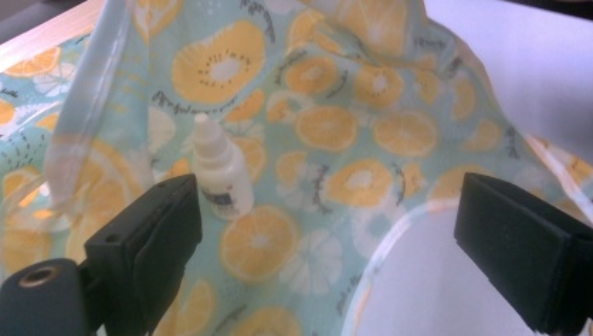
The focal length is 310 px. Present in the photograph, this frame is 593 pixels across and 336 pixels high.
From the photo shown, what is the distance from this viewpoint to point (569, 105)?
0.914ft

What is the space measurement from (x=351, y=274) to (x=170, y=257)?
0.13 m

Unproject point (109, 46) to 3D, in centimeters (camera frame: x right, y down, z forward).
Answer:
(-8.4, -5.5, 13.8)

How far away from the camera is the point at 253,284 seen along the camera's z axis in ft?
0.58

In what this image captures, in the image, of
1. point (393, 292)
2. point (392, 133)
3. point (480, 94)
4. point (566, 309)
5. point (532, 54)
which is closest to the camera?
point (566, 309)

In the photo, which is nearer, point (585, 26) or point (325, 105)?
point (325, 105)

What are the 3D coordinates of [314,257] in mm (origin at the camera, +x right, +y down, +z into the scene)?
(11, 53, 183)

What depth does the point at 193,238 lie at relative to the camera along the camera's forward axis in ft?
0.29

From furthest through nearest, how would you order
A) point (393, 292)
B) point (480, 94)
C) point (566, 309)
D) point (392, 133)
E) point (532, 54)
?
point (532, 54) → point (392, 133) → point (480, 94) → point (393, 292) → point (566, 309)

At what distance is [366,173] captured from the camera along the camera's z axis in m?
0.22

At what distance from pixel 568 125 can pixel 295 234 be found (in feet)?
0.85

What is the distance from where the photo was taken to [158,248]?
70mm

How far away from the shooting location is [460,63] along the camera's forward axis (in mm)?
203

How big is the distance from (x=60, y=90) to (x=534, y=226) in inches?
13.34

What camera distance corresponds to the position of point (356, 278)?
18.0cm

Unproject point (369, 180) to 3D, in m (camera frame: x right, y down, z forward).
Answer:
(0.051, 0.009, 0.216)

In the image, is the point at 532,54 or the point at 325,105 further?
the point at 532,54

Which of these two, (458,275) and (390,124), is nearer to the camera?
(458,275)

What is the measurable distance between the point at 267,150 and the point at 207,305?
115 millimetres

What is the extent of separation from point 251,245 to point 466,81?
18.0 cm

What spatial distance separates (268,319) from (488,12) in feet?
1.35

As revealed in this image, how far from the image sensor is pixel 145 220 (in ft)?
0.22

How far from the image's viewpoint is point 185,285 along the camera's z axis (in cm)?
17.8
